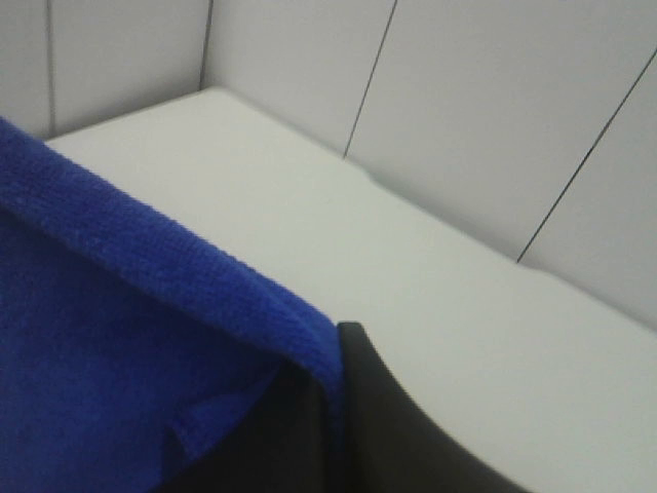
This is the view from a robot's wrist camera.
Quick one: depth of the point at (x=365, y=389)?
(a) 17.2 cm (b) 8.7 cm
=> b
please estimate depth for the point at (x=286, y=20)
(a) 76.8 cm (b) 16.5 cm (c) 166.0 cm (d) 35.6 cm
=> a
Which one is less deep in the scene, the point at (x=149, y=98) or the point at (x=578, y=379)?
(a) the point at (x=149, y=98) (b) the point at (x=578, y=379)
=> b
